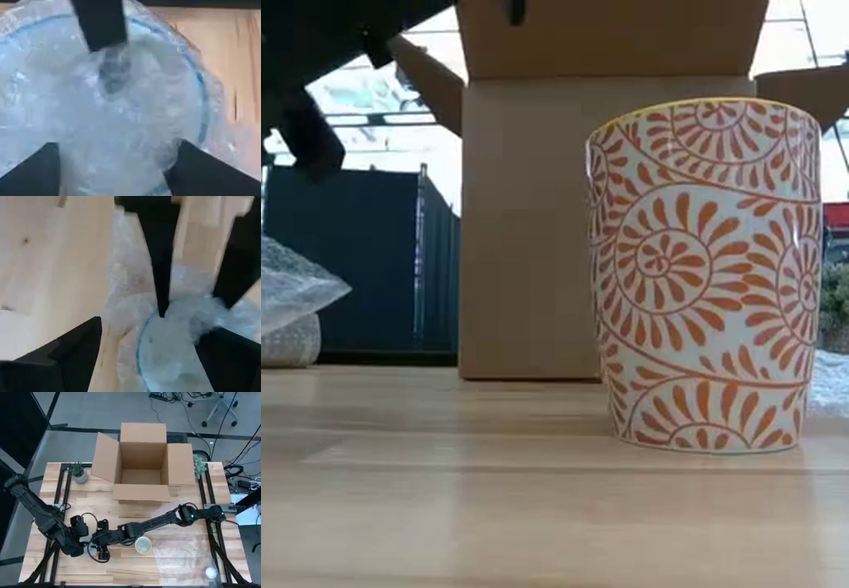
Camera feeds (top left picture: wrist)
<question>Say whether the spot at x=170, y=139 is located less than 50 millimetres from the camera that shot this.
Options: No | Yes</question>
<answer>No</answer>
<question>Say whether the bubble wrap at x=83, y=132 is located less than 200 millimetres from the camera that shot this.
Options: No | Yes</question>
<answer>Yes</answer>
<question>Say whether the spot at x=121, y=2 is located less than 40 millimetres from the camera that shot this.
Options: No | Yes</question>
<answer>No</answer>
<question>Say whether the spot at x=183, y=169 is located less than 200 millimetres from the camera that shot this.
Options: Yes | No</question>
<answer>Yes</answer>
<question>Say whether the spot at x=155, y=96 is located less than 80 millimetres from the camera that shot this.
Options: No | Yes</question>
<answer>No</answer>
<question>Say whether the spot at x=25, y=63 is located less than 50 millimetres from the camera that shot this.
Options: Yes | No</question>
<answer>No</answer>
